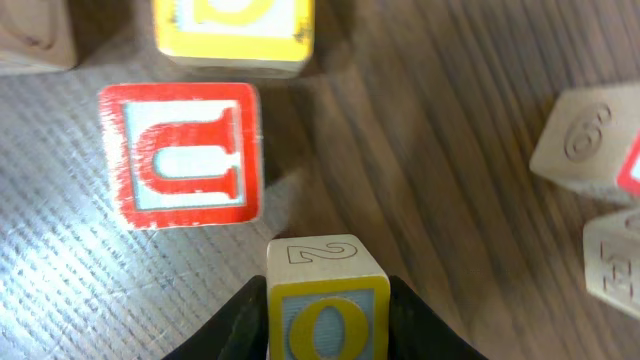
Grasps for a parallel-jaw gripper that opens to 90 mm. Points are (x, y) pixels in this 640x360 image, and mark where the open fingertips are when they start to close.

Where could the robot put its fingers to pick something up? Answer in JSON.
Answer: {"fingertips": [[102, 153], [303, 148]]}

